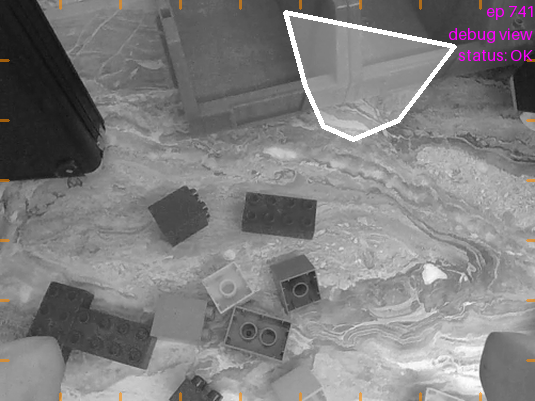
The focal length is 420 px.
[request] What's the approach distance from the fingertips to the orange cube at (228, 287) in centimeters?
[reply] 21.4
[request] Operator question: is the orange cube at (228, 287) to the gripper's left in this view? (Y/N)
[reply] Y
